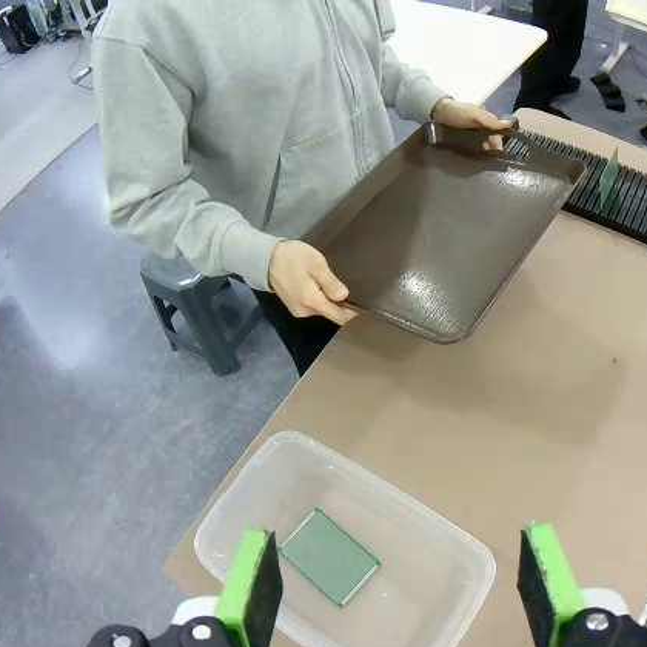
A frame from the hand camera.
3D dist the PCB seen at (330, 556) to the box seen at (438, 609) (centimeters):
15.7
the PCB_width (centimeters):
8.3
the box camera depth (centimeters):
66.6
